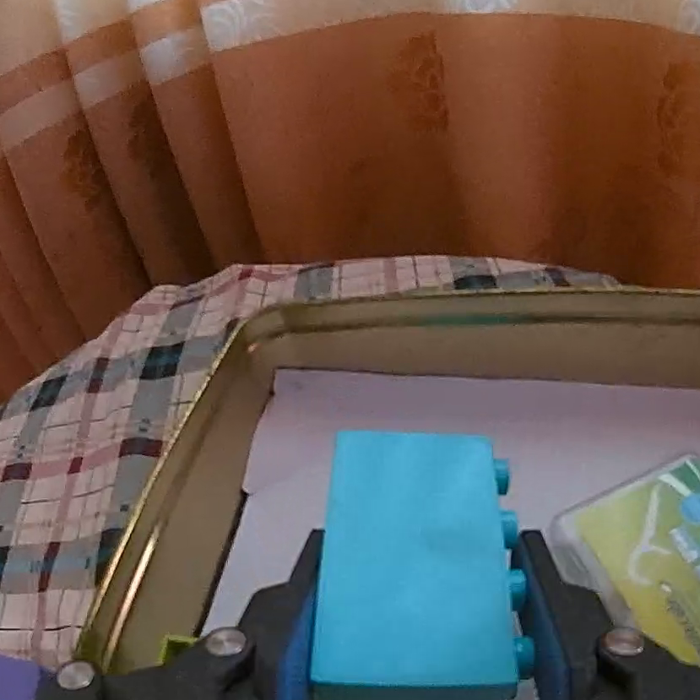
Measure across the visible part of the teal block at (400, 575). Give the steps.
True size ≈ 3.8 cm
Edges: (319, 575), (510, 575)
Size in pixels = 510 − 319 = 191 px
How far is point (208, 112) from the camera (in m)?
0.310
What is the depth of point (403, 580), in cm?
9.8
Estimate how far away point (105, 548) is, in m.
0.173
